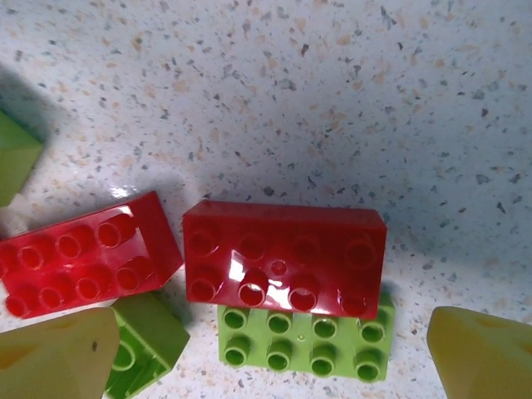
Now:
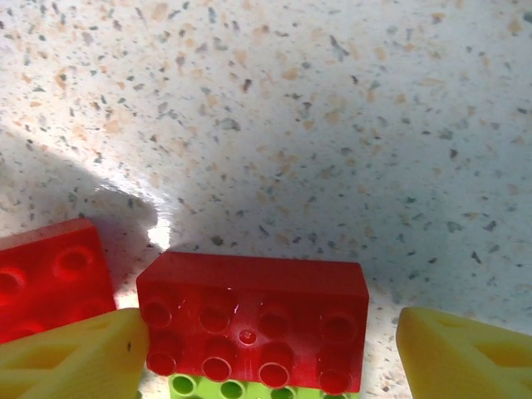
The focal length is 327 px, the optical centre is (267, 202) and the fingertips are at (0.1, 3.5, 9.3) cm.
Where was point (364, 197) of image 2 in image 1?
[403, 151]
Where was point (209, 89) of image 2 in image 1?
[270, 52]
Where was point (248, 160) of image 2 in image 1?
[302, 116]
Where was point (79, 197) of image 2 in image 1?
[144, 150]
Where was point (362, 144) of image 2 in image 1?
[403, 103]
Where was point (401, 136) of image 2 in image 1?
[438, 96]
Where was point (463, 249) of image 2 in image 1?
[489, 200]
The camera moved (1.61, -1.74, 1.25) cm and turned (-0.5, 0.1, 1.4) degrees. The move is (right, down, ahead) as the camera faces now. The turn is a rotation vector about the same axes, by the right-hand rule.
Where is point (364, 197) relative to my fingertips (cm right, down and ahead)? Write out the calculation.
Match in image 1: (403, 151)
Lens distortion: small
Corrected for the turn = (403, 151) rotated by (0.5, -0.1, -1.4) degrees = (401, 145)
Shift in y = 145 - 197 = -52 px
Pixels from centre = 145 - 202 = -57 px
Depth = (focal length · move down - pixels from centre · move ahead) / shift = (327 · (-1.74) - (-57) · 1.25) / (-52) = (-568.98 - (-71.25)) / (-52) = -497.73 / (-52) = 9.6 cm
Right of the camera = (x - centre x) · depth / focal length = (364 - 267) · 9.6 / 327 = 2.8 cm
Down from the camera = (y - centre y) · depth / focal length = (197 - 202) · 9.6 / 327 = -0.1 cm
Offset = (right, down, depth) - fingertips = (2.8, -0.1, 9.6) - (0.1, 3.5, 9.3) = (2.7, -3.6, 0.3) cm
Between the fingers? no
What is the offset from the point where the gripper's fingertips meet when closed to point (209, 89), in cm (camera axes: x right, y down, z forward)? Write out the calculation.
Match in image 1: (270, 52)
Lens distortion: small
Corrected for the turn = (270, 52) rotated by (0.5, -0.1, -1.4) degrees = (266, 49)
Shift in x = 266 - 209 = 57 px
Pixels from centre = 266 - 267 = -1 px
Depth = (focal length · move right - pixels from centre · move ahead) / shift = (327 · 1.61 - (-1) · 1.25) / 57 = (526.47 - (-1.25)) / 57 = 527.72 / 57 = 9.3 cm
Right of the camera = (x - centre x) · depth / focal length = (209 - 267) · 9.3 / 327 = -1.6 cm
Down from the camera = (y - centre y) · depth / focal length = (89 - 202) · 9.3 / 327 = -3.2 cm
Offset = (right, down, depth) - fingertips = (-1.6, -3.2, 9.3) - (0.1, 3.5, 9.3) = (-1.7, -6.7, 0.0) cm
Between the fingers? no
